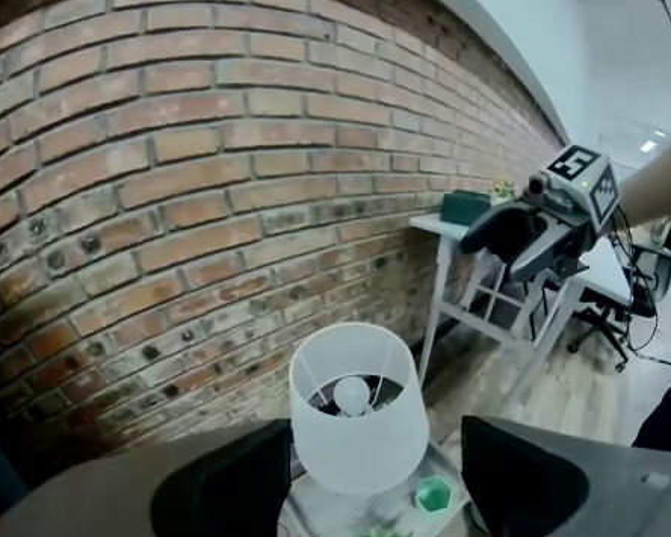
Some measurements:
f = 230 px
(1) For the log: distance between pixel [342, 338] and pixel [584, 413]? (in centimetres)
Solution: 138.0 cm
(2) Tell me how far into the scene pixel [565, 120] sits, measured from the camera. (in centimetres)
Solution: 116.4 cm
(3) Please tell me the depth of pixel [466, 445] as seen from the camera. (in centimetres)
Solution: 6.3 cm
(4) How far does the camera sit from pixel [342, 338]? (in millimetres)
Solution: 303 mm
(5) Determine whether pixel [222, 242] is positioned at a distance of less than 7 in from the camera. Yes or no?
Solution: no
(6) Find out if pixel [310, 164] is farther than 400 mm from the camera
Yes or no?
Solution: yes
